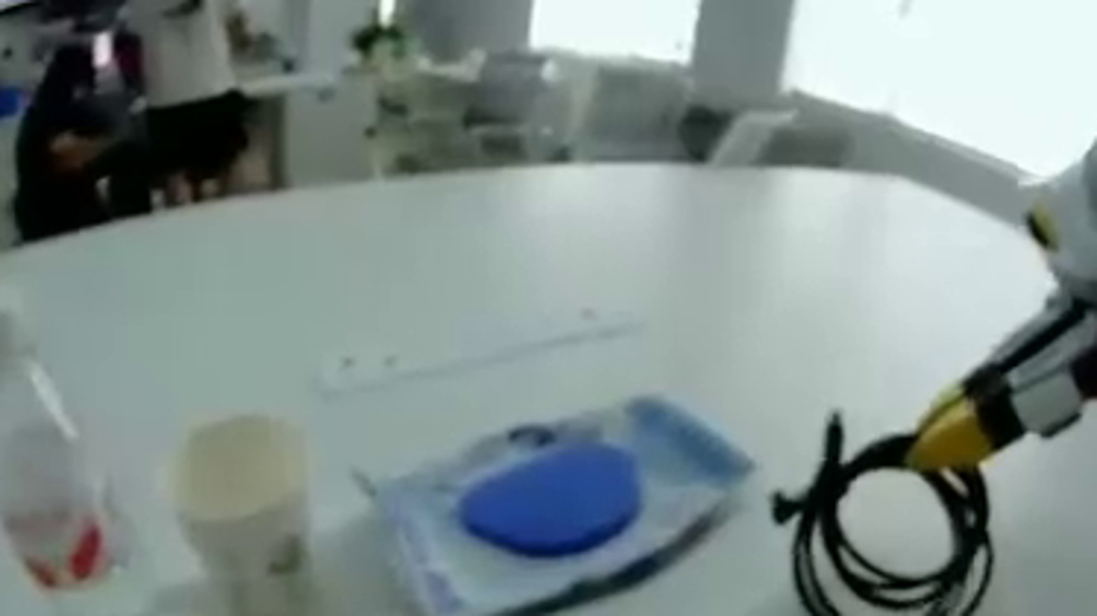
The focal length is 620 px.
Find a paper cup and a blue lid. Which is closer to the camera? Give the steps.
Paper cup: at (250, 517), depth: about 20.8 cm
Blue lid: at (552, 508), depth: about 33.3 cm
Comparison: 20.8 < 33.3
Closer: paper cup
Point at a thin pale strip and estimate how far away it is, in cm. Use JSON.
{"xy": [464, 347], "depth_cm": 49.1}
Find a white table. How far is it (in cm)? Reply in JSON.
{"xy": [626, 283], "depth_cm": 65.0}
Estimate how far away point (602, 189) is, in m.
1.01
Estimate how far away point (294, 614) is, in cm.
25.2
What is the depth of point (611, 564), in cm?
30.4
